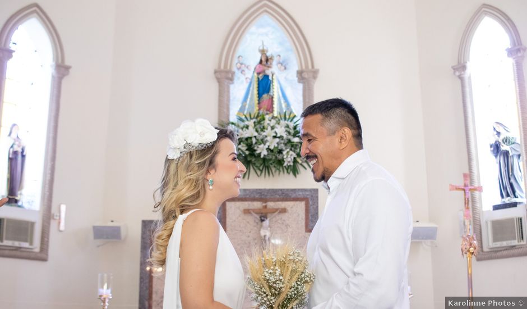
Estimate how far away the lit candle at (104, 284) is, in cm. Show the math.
Opposite edges: (105, 273), (104, 295)
Actual span ≈ 22.8 cm
Span in the image = sqrt((105 - 104)^2 + (295 - 273)^2) = 22 px
Focal length ≈ 570 px
Distance = focal length * actual span / span in the image = 570 * 22.8 / 22 = 590.7 cm
